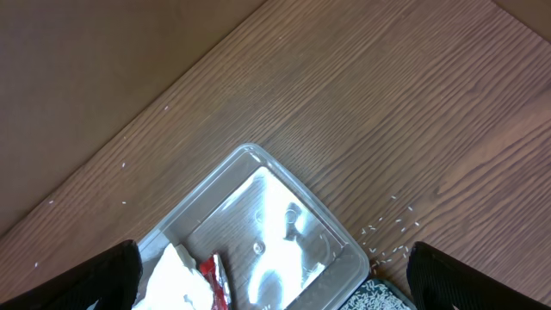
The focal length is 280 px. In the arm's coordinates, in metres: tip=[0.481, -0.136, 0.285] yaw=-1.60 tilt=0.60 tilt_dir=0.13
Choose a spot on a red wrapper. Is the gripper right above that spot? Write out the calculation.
Red wrapper: pixel (211, 268)
Going straight down, the gripper lands at: (297, 215)
Error right in the image ≈ -0.105 m
Error up in the image ≈ -0.064 m
Image right, in the arm's axes = (cos(yaw), sin(yaw)) = (cos(-1.60), sin(-1.60)) = (-0.029, -1.000)
Image up, in the arm's axes = (-sin(yaw), cos(yaw)) = (1.000, -0.029)
Move = error right × image right + error up × image up = -0.105 × (-0.029, -1.000) + (-0.064) × (1.000, -0.029) = (-0.061, 0.107) m
Target = tip + move = (0.481, -0.136) + (-0.061, 0.107) = (0.420, -0.029) m
Length of the move = √((-0.061)² + 0.107²) = 0.123 m
Lined up (within 0.02 m)? 0.123 ≥ 0.02, so no
